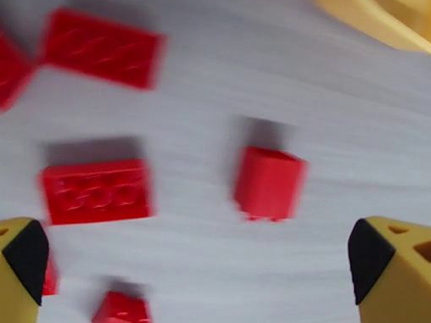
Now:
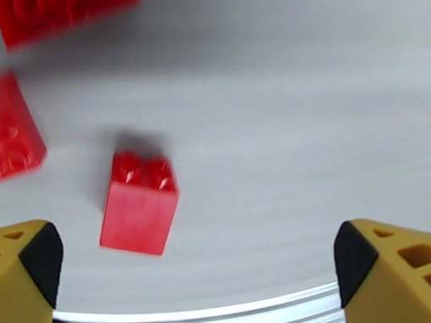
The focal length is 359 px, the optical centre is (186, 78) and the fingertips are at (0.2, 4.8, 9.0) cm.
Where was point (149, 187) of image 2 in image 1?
[131, 319]
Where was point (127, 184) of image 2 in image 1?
[115, 313]
